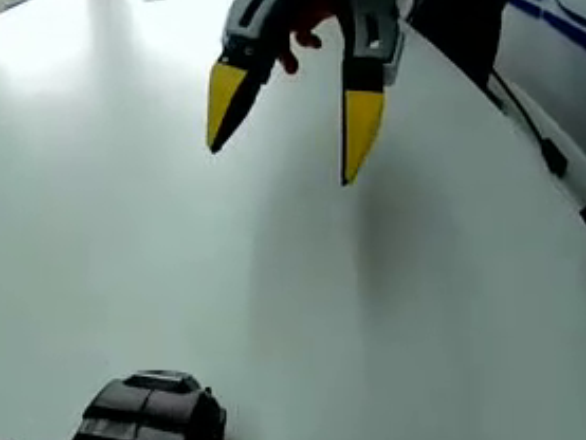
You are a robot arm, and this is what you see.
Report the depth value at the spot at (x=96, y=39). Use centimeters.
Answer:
73.2 centimeters.
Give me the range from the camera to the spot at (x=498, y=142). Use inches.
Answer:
18.6 inches.
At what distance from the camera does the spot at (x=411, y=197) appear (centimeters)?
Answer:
36.4 centimeters.
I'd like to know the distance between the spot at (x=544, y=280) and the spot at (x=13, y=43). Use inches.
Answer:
39.5 inches.
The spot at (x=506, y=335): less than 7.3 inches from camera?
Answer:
No.
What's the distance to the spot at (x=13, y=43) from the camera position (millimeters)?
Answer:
772 millimeters.
